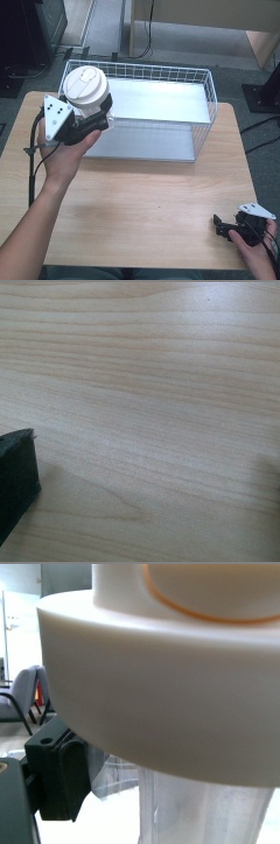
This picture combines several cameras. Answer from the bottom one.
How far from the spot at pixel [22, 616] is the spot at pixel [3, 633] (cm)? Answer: The estimated distance from the spot at pixel [22, 616] to the spot at pixel [3, 633] is 44.6 cm.
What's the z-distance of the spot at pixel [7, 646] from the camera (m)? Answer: The spot at pixel [7, 646] sits 4.732 m from the camera.
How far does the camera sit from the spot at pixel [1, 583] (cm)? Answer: From the viewpoint of this photo, the spot at pixel [1, 583] is 465.6 cm away.
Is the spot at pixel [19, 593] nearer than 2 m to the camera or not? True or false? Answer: False.
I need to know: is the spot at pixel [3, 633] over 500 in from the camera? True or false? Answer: False.
